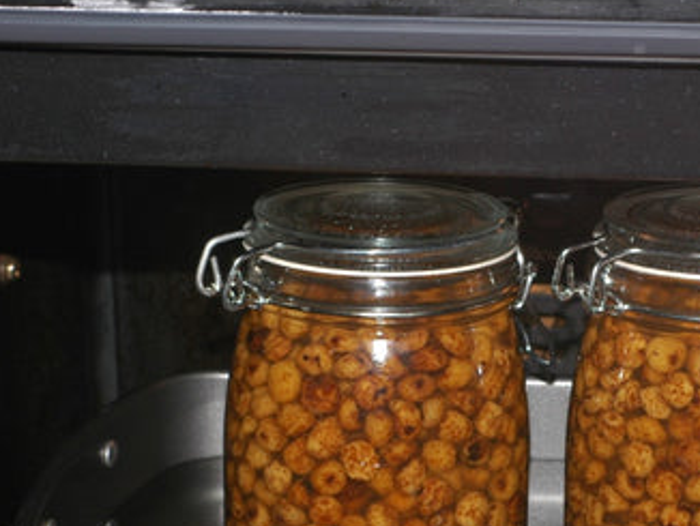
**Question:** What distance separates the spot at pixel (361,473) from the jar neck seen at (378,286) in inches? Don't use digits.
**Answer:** three inches

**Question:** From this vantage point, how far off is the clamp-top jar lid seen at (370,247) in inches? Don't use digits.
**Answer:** thirty-six inches

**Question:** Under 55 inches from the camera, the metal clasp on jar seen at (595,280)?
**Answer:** yes

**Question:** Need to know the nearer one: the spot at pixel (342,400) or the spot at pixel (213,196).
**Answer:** the spot at pixel (342,400)

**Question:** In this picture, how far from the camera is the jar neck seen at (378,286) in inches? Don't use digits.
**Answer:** thirty-six inches

